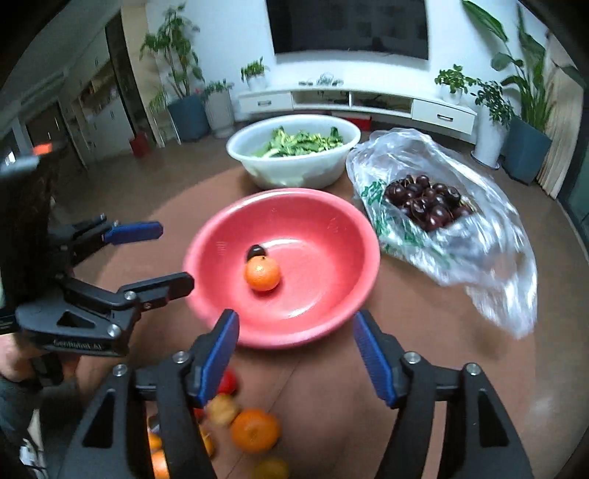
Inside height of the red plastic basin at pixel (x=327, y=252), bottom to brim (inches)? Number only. 2.2
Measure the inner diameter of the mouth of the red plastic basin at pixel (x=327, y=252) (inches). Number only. 7.1
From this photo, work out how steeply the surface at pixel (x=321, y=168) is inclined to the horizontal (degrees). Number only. 72
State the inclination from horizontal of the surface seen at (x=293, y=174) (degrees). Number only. 75
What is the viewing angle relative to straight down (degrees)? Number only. 44
